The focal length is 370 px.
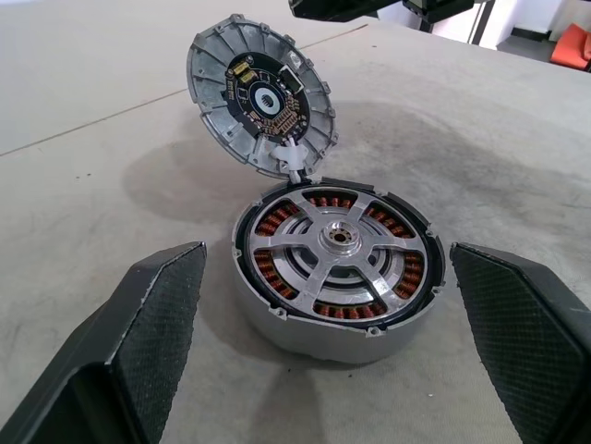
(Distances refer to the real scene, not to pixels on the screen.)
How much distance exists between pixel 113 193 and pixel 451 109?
308 mm

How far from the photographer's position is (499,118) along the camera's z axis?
0.345 metres

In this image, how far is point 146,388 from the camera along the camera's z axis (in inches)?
2.55

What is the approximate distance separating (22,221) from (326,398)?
0.184m

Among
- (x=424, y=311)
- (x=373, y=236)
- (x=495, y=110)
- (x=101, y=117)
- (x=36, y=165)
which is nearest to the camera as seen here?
(x=424, y=311)

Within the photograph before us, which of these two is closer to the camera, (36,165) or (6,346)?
(6,346)

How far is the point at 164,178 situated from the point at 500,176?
24.2 centimetres

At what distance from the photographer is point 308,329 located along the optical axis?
13.6cm

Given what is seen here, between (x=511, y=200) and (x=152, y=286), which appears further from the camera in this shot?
(x=511, y=200)

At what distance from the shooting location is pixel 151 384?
67 mm

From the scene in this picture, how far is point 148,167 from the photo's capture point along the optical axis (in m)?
0.241

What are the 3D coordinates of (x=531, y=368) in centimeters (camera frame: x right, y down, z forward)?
(4.5, 2.7, 6.8)

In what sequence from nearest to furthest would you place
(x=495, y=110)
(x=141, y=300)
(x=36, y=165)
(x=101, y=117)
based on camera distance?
(x=141, y=300)
(x=36, y=165)
(x=101, y=117)
(x=495, y=110)

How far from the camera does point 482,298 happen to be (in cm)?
8.7

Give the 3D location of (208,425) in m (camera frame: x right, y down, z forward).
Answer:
(-0.032, 0.073, 0.130)

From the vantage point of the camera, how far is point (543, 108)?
0.374m

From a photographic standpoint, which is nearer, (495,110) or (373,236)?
(373,236)

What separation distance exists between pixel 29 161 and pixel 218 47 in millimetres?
154

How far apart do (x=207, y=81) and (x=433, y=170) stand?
0.175 meters

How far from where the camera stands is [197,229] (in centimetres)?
20.3

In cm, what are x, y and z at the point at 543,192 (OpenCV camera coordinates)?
(18.0, -2.4, 26.0)

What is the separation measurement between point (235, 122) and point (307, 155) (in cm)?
4.3

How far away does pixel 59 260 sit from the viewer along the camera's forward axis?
17.8 cm
